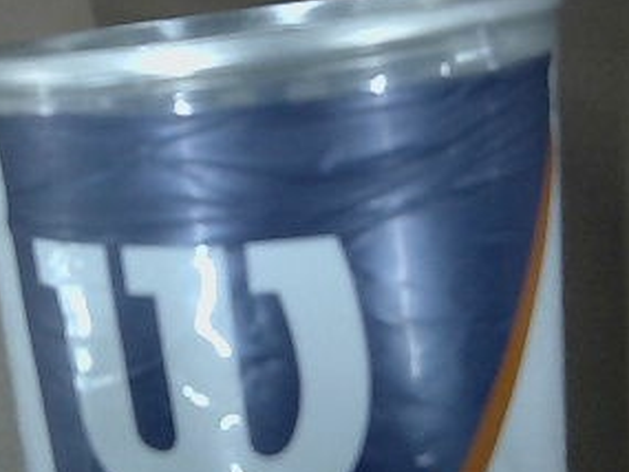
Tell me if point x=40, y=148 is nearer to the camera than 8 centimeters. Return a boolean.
False
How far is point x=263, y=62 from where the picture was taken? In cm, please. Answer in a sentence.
The camera's distance to point x=263, y=62 comes out to 9.7 centimeters.
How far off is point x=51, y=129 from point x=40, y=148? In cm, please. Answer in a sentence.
Going straight from point x=40, y=148 to point x=51, y=129 covers 0.3 centimeters.
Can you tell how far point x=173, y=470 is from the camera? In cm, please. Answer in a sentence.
The camera's distance to point x=173, y=470 comes out to 10.9 centimeters.
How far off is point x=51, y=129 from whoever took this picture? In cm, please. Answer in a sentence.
Relative to the camera, point x=51, y=129 sits at a depth of 10.3 centimeters.
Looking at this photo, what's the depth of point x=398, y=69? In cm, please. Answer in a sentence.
In this image, the depth of point x=398, y=69 is roughly 10.0 centimeters.
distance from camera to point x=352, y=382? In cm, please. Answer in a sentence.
The photo places point x=352, y=382 at a depth of 10.5 centimeters.
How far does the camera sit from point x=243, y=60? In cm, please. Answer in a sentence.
The range from the camera to point x=243, y=60 is 9.7 centimeters.
